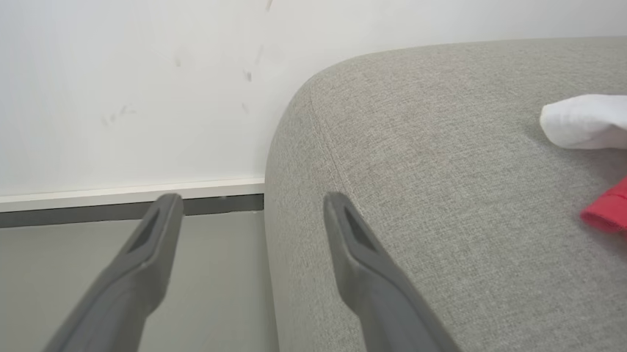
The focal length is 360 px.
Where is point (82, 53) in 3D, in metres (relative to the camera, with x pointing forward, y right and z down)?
(0.414, -0.282, -0.152)

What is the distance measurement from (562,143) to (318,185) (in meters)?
0.131

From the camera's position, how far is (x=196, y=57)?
1.443 feet

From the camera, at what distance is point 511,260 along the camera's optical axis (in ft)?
0.509

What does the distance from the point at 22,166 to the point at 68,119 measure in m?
0.128

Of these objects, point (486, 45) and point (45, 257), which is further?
point (45, 257)

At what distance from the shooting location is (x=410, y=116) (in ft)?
0.784

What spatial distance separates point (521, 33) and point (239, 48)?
34.9 centimetres

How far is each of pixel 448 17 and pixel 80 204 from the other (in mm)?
597

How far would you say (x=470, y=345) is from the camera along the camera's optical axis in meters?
0.136

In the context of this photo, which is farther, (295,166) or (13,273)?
(13,273)

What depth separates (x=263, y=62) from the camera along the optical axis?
45.8 cm

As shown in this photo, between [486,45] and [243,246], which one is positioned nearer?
[486,45]

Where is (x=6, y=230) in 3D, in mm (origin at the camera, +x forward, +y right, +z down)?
(557, -537, 95)

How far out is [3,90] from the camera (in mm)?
423

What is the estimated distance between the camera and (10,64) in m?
0.405

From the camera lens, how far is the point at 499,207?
175 millimetres
